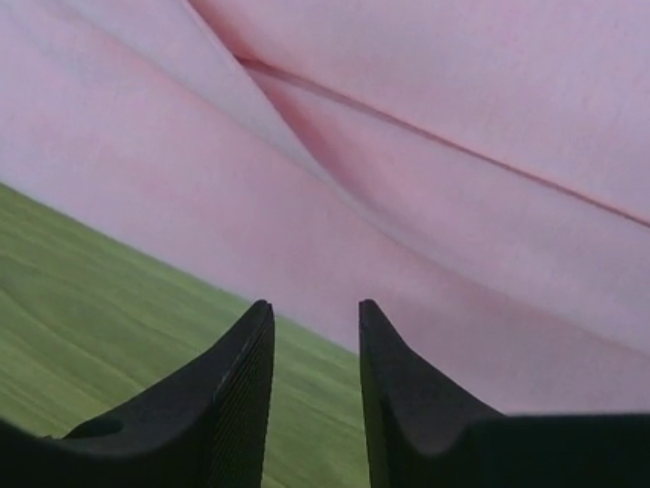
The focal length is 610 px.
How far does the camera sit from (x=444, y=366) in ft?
0.651

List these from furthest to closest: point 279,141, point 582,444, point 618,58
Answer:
point 279,141 → point 618,58 → point 582,444

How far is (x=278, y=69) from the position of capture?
0.200 metres

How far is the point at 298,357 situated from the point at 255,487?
0.099 metres

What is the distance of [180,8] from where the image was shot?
0.668 ft

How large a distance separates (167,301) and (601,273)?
0.152 meters

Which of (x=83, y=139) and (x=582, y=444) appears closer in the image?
(x=582, y=444)

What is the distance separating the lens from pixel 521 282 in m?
0.187

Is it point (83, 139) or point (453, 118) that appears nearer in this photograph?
point (453, 118)

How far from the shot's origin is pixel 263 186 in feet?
0.683

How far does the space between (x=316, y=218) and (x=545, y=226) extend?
0.073m

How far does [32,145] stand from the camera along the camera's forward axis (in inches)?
9.31

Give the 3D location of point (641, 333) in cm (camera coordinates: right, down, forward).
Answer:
(9.5, 2.7, 17.9)

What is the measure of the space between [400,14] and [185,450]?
6.13 inches

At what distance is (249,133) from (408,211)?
6.1 cm

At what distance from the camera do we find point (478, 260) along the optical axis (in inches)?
7.43

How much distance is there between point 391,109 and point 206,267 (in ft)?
0.287

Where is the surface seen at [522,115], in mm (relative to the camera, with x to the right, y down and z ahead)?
(59, -38, 178)

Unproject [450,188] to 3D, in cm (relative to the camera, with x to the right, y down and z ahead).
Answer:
(3.9, -1.7, 18.8)

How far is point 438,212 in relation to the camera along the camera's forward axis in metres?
0.190

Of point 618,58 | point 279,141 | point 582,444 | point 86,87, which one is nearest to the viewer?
point 582,444

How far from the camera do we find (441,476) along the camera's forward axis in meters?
0.046
